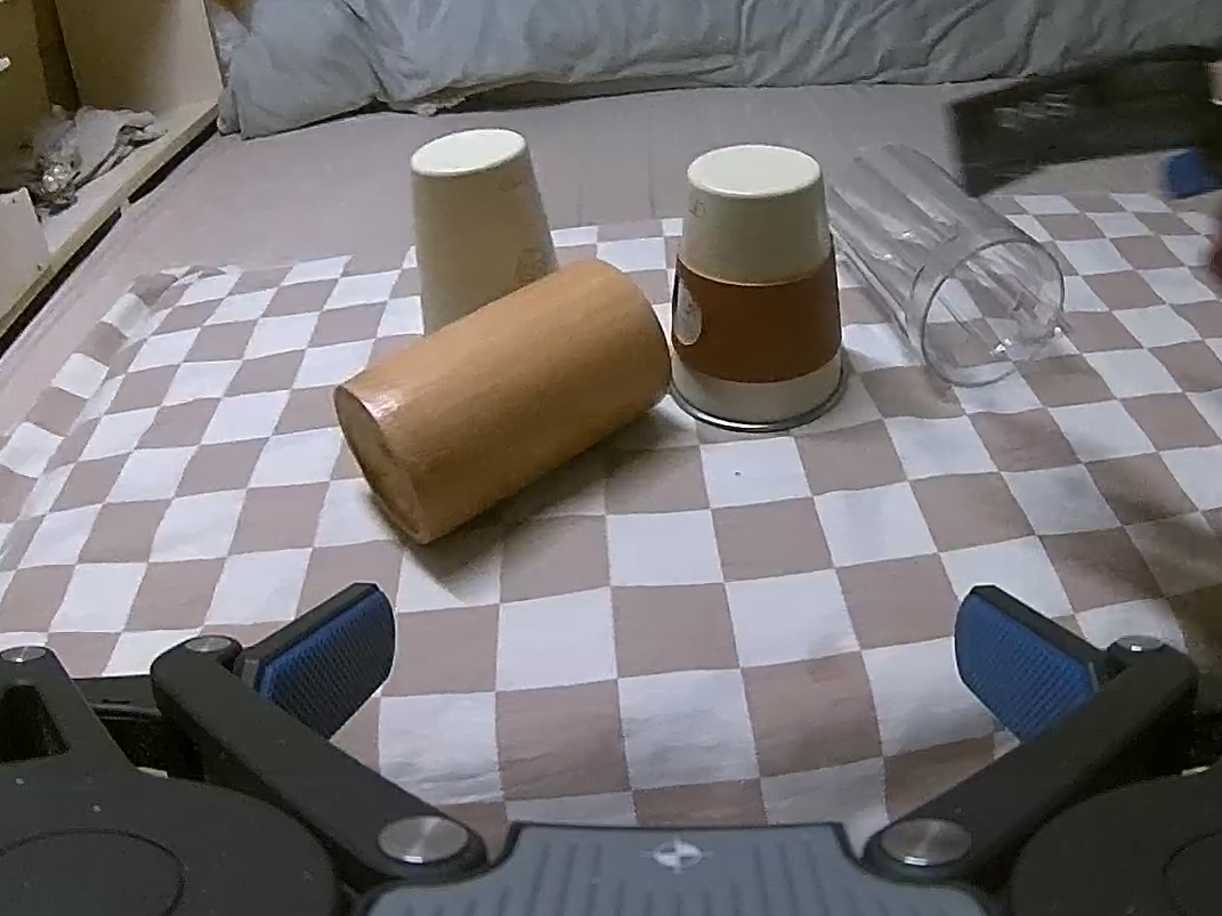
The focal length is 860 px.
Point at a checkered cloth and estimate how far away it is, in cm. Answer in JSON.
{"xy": [705, 624], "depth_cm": 27.9}
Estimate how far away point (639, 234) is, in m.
0.510
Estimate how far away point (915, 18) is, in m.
0.991
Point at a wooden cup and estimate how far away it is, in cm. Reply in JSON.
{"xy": [490, 403], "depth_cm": 30.0}
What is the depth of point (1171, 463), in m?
0.323
